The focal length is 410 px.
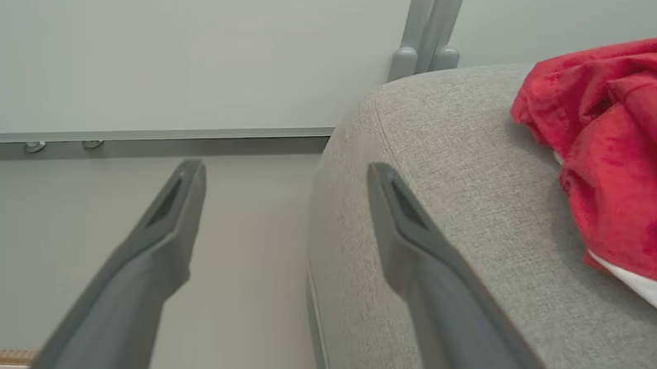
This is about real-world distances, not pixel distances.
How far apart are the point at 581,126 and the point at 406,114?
121 mm

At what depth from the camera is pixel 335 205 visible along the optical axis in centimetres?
36.0

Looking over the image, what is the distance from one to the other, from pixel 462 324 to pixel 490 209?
0.679ft

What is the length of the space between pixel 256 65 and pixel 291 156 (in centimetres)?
21.6

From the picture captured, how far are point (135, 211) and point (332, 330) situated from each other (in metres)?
0.431

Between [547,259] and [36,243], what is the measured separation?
0.657 m

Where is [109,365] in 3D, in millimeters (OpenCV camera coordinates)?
(-33, 27, 60)

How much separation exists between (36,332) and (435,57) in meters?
0.691

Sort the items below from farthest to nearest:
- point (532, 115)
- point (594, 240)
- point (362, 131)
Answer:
1. point (362, 131)
2. point (532, 115)
3. point (594, 240)

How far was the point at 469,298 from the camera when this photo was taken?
7.4 centimetres

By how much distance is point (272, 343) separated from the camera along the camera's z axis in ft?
1.744

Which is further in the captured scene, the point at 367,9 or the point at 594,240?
the point at 367,9

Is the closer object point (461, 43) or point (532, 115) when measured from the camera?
point (532, 115)

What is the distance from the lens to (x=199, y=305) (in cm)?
55.1

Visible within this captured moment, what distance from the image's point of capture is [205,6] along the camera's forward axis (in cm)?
53.3

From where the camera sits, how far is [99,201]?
0.645 meters

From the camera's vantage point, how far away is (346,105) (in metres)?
0.702

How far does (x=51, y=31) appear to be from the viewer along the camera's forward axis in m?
0.513

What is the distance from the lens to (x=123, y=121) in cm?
64.6

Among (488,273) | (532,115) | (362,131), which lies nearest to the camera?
(488,273)

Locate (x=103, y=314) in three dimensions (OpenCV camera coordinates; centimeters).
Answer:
(-3.7, 2.2, 6.5)

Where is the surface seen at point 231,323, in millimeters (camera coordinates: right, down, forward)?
(-127, 182, 542)

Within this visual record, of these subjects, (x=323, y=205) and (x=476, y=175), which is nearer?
(x=476, y=175)
